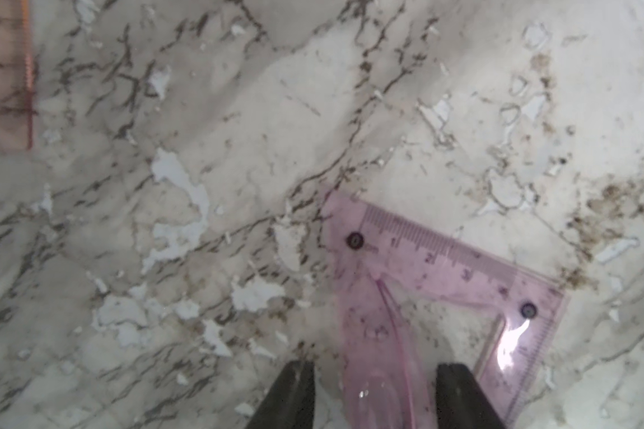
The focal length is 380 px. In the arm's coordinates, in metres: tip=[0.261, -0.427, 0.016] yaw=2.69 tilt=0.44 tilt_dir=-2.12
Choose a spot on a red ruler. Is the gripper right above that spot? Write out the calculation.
Red ruler: at (386, 250)
Where the gripper would land: (373, 371)
Error right in the image ~ 0.004 m
Error up in the image ~ 0.031 m
Image right, in the arm's axes = (cos(yaw), sin(yaw)) = (cos(2.69), sin(2.69)) = (-0.900, 0.436)
Image up, in the arm's axes = (-sin(yaw), cos(yaw)) = (-0.436, -0.900)
Move = error right * image right + error up * image up = 0.004 * (-0.900, 0.436) + 0.031 * (-0.436, -0.900) = (-0.017, -0.026) m
Goal = tip + move = (0.261, -0.427) + (-0.017, -0.026) = (0.244, -0.453) m
Length of the move = sqrt((-0.017)**2 + (-0.026)**2) = 0.031 m
Lined up (within 0.02 m)? 0.031 >= 0.02, so no
